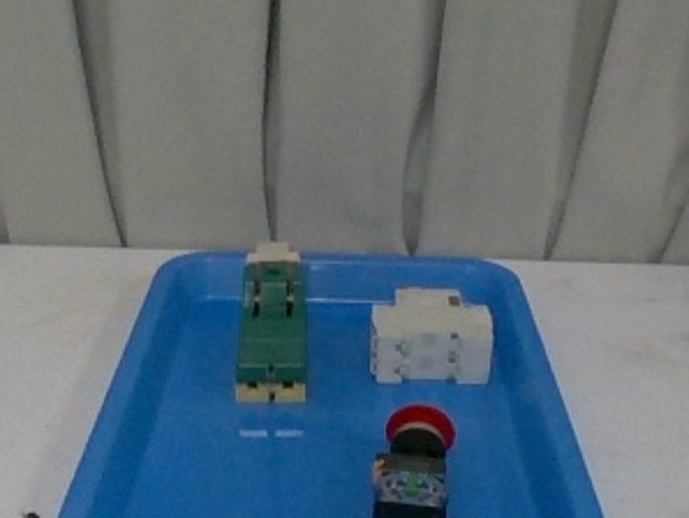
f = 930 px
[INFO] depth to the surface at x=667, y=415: 58 cm.
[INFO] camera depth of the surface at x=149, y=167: 72 cm.
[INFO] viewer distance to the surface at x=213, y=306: 68 cm.
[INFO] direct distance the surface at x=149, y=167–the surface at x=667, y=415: 42 cm.
